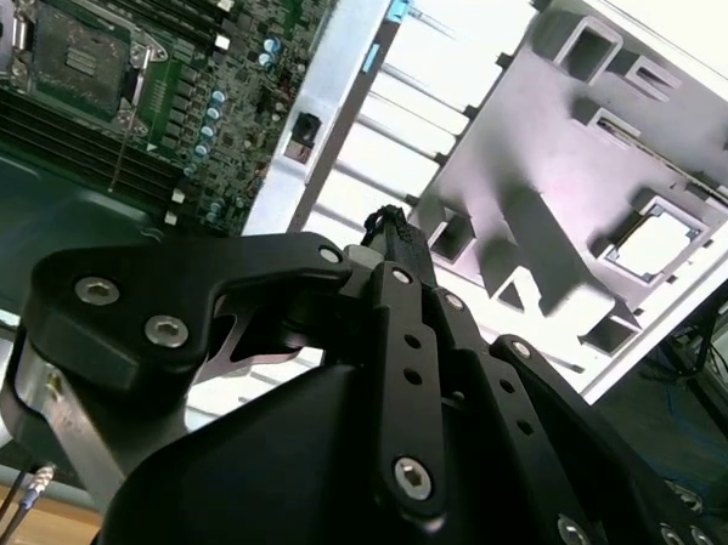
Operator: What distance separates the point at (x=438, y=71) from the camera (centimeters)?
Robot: 33.2
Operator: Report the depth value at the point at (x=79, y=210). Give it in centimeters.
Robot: 34.5
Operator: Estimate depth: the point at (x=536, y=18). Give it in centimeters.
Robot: 31.2
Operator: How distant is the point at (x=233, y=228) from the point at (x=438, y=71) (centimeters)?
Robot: 19.3
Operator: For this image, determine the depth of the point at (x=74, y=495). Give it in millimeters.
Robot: 873
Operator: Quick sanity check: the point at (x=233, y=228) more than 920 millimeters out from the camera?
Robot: Nope.
